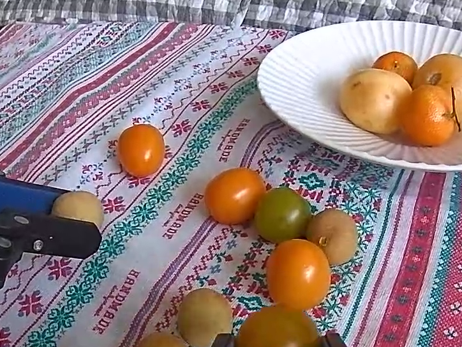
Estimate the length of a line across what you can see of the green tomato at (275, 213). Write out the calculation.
Actual span ≈ 2.9 cm
Opposite edges: (256, 208), (308, 222)
Apparent span = √((308 - 256)² + (222 - 208)²) = 54 px
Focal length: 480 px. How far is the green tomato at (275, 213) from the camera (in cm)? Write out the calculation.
Depth = focal length · actual span / apparent span = 480 · 2.9 / 54 = 25.8 cm
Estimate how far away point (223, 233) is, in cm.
26.8
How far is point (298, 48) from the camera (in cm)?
35.3
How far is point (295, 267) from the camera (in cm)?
21.4
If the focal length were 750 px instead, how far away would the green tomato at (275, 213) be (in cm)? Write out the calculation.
Depth = focal length · actual span / apparent span = 750 · 2.9 / 54 = 40.3 cm
